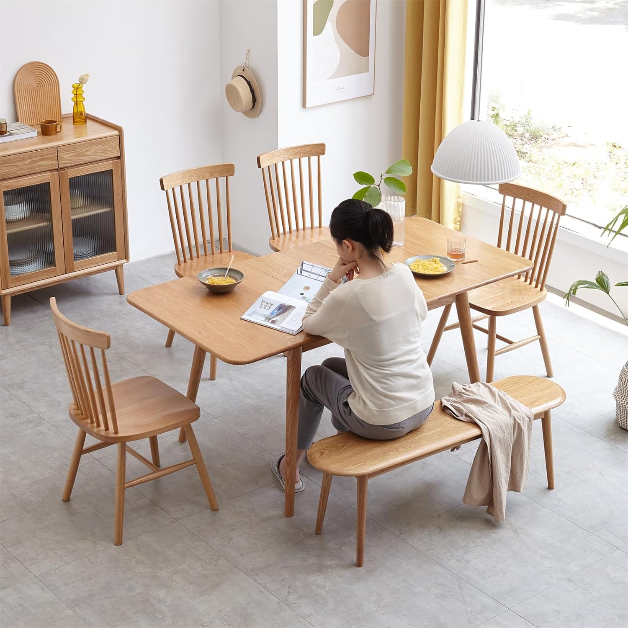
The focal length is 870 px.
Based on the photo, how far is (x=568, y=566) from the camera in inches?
118

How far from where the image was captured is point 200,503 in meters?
3.32

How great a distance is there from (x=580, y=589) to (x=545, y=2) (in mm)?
3463

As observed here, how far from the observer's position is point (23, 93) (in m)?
4.68

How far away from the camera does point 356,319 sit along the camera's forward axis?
9.25 feet

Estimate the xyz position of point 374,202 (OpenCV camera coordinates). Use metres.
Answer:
(0.25, -0.46, 3.58)

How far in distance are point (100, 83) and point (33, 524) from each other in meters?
2.78

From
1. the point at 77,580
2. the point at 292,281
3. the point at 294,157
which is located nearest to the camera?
the point at 77,580

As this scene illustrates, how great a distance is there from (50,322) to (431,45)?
277cm

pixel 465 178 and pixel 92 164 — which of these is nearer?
pixel 465 178

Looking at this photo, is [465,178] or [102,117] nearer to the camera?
[465,178]

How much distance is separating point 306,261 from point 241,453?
85 cm

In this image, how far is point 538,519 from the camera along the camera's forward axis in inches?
128

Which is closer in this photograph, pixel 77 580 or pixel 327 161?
pixel 77 580

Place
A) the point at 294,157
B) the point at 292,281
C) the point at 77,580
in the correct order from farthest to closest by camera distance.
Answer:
the point at 294,157
the point at 292,281
the point at 77,580

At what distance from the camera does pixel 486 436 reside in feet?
10.0

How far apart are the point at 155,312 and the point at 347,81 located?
102 inches

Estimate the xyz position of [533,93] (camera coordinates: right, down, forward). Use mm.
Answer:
(1323, -1326, 5219)

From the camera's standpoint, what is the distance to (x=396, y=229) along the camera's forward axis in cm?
381

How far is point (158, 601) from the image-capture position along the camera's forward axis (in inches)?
111

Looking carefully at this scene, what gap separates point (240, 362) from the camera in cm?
287

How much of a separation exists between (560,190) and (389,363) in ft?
9.09

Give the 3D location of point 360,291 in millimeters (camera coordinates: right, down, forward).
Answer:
(151, -74, 2803)
